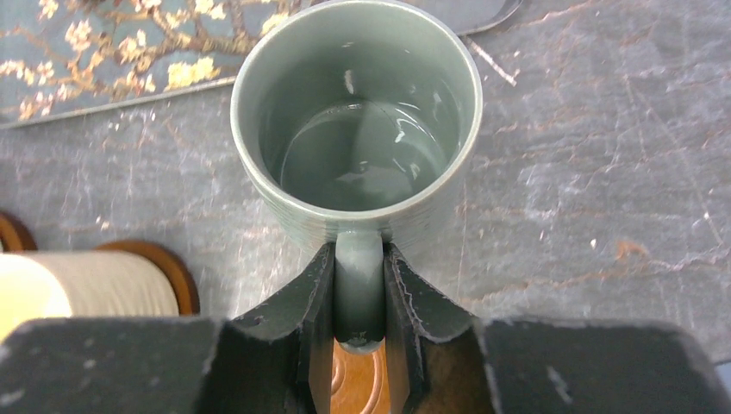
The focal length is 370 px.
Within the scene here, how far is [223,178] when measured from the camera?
10.93 inches

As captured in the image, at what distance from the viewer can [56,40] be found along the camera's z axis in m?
0.306

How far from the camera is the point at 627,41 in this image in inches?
10.24

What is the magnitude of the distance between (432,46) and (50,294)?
0.687 ft

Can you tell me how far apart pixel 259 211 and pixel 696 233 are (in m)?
0.292

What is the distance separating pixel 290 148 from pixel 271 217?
10.0cm

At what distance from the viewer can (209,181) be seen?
0.279m

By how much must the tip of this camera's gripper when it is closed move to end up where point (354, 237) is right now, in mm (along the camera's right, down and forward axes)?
(-1, -7, -23)

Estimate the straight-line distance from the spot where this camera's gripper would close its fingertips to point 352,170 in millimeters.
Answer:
52

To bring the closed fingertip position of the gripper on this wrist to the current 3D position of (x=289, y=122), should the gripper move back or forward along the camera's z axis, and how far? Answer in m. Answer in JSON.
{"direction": "forward", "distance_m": 0.023}

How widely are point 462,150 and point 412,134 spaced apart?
2.14 inches

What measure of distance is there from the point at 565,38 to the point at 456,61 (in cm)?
18.1

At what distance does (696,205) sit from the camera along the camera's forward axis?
0.240 meters

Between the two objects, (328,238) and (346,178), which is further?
(346,178)

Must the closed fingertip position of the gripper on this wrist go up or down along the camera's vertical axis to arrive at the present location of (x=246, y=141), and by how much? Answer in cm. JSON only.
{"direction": "up", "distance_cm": 4.0}

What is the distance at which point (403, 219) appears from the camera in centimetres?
12.7

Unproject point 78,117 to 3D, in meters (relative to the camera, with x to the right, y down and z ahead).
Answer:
(-0.231, -0.073, 0.298)

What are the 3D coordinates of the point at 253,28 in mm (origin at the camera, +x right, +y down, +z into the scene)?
(-85, -139, 286)

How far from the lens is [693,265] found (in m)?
0.235

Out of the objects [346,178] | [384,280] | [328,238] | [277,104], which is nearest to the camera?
[384,280]

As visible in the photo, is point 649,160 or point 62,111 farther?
point 62,111

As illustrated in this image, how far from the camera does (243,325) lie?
2.77 inches

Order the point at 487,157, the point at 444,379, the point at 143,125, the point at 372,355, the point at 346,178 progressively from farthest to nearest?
the point at 143,125 → the point at 487,157 → the point at 372,355 → the point at 346,178 → the point at 444,379

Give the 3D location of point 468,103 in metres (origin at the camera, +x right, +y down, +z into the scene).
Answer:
(0.038, -0.038, 0.136)

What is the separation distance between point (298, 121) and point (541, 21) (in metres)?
0.207

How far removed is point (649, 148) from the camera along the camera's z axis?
248mm

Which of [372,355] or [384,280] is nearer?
[384,280]
